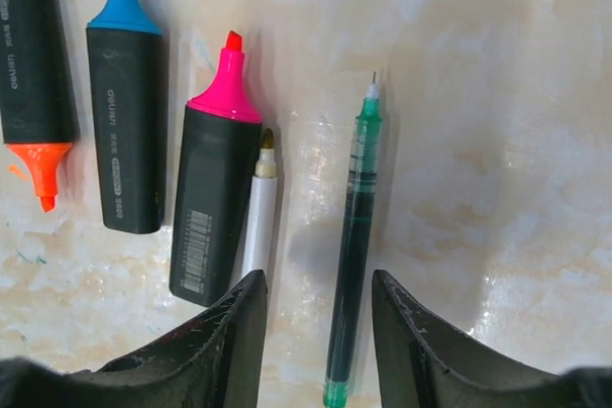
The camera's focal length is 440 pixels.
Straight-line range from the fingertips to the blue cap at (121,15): 0.111 m.
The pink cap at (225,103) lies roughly 0.066 m from the fingertips.
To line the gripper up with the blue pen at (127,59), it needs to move 0.066 m left.
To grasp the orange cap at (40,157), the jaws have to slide left.
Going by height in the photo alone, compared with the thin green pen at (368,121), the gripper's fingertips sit lower.
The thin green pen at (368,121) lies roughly 0.054 m from the fingertips.
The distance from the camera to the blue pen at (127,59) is 0.148 m.
